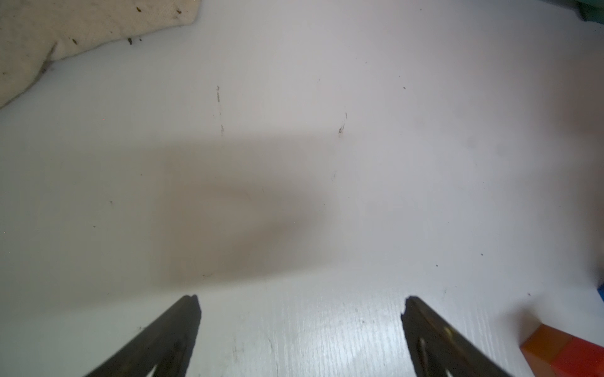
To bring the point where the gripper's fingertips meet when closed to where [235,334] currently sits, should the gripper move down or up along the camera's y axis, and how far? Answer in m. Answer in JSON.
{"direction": "down", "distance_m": 0.042}

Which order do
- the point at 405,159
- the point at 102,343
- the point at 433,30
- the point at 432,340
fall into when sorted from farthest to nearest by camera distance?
the point at 433,30 > the point at 405,159 > the point at 102,343 > the point at 432,340

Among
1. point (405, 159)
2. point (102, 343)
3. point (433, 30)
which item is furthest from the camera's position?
point (433, 30)

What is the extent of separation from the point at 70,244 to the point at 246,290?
0.369ft

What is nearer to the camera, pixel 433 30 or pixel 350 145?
pixel 350 145

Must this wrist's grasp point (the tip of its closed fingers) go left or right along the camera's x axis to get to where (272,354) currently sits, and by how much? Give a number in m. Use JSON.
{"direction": "left", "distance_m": 0.020}

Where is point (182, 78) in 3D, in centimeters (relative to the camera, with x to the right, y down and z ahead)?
(-8.7, -7.5, 15.5)

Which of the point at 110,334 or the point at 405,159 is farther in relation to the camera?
the point at 405,159

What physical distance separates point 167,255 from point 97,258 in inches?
1.60

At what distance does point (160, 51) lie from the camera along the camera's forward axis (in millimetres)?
155

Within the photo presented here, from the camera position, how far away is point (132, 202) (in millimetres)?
140

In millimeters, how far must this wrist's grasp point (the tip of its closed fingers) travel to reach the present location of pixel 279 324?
65

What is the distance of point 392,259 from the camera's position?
0.539 ft

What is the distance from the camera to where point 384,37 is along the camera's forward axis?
0.617 feet

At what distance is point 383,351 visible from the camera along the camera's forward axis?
0.509ft

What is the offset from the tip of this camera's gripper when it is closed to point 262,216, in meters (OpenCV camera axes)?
(-0.028, -0.031, 0.057)

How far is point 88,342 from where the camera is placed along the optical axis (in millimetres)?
127

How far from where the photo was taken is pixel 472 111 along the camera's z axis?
0.636ft

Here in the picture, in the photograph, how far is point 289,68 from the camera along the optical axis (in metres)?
0.170

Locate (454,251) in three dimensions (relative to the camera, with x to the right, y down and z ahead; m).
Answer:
(0.127, 0.049, 0.174)

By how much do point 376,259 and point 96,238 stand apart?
0.191 meters

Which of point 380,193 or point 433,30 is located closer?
point 380,193

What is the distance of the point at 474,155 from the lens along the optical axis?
0.188 m

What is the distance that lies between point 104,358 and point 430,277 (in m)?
0.228

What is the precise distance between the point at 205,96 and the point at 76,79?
8.3cm

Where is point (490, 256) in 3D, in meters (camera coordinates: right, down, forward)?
(0.161, 0.055, 0.179)

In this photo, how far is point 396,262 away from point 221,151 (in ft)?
0.508
